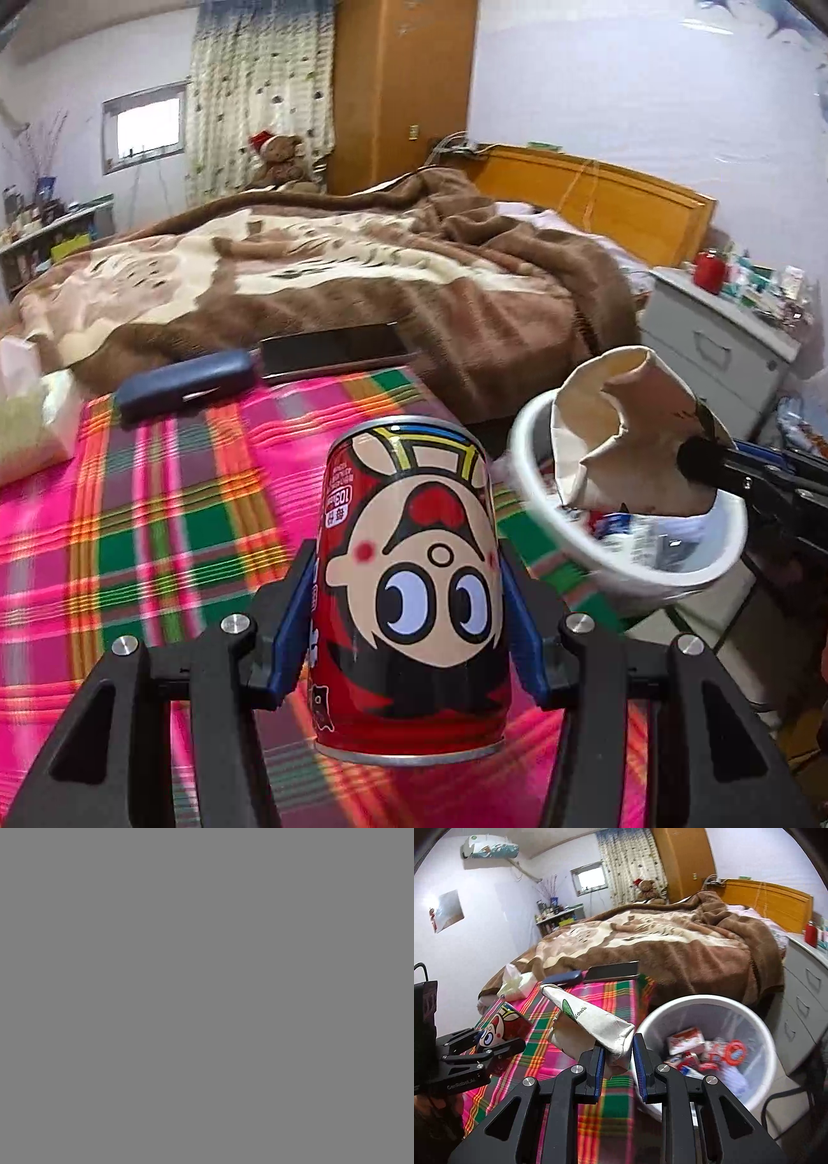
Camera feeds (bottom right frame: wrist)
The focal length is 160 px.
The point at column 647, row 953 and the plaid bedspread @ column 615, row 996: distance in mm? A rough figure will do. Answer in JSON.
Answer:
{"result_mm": 332}
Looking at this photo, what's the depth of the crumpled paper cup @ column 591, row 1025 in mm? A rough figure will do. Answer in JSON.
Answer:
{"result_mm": 105}
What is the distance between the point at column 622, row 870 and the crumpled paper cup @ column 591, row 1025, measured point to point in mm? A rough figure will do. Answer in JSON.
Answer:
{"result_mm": 2707}
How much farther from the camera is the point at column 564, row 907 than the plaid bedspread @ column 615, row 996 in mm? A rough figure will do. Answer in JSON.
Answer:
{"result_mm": 1968}
